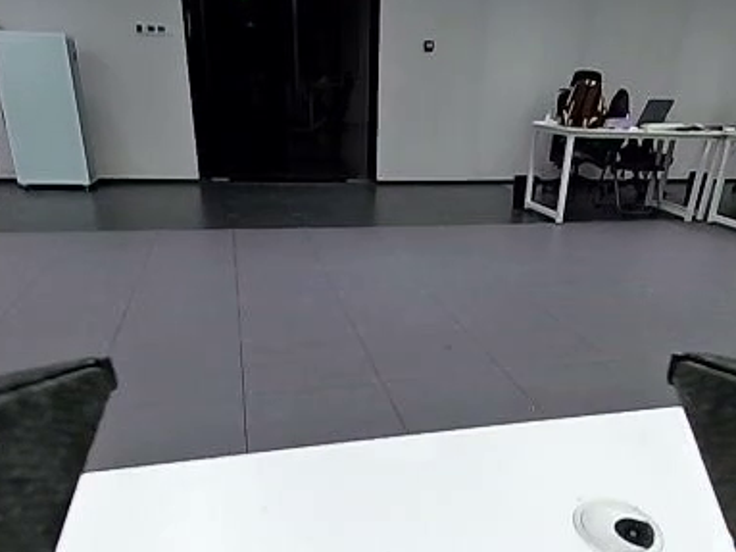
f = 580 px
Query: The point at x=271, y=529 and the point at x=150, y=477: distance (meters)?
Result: roughly 0.114 m
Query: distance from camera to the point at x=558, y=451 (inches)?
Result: roughly 18.5 in
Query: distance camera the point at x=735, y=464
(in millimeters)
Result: roughly 73 mm
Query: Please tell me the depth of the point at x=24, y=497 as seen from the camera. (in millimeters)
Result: roughly 77 mm
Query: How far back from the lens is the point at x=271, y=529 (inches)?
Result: roughly 15.1 in
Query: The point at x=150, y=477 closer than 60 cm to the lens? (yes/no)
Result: yes
